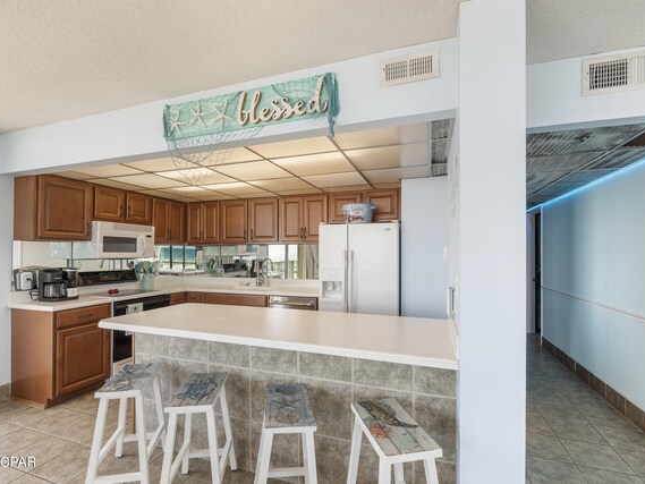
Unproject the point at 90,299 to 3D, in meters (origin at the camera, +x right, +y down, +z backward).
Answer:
(-2.18, 0.54, -3.09)

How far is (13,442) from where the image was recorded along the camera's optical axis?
2222mm

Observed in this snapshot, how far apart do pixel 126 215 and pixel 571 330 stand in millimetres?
5310

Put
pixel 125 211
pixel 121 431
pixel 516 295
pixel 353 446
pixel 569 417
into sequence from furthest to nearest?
1. pixel 125 211
2. pixel 569 417
3. pixel 121 431
4. pixel 353 446
5. pixel 516 295

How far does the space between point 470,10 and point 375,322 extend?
162cm

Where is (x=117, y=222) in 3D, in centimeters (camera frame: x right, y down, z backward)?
(-231, -22, -371)

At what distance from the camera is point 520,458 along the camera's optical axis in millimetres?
1248

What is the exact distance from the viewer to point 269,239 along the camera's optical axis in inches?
171

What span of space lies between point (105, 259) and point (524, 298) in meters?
3.82

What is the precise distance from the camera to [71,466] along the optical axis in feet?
6.49

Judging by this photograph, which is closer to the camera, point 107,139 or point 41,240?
point 107,139

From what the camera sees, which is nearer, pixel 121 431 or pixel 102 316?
pixel 121 431

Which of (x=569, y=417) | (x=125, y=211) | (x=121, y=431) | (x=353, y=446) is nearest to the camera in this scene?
(x=353, y=446)

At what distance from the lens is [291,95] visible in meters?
1.84

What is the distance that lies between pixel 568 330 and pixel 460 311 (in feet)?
11.9

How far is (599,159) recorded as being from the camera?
8.50ft

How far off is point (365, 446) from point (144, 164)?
2.67 m

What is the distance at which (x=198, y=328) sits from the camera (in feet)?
6.06

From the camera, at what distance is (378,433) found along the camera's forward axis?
50.8 inches

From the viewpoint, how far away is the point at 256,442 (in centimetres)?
194

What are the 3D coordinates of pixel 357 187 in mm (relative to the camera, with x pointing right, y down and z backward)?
(401, -625, -3838)

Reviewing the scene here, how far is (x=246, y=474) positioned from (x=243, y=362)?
0.63 m

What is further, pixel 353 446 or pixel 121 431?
pixel 121 431
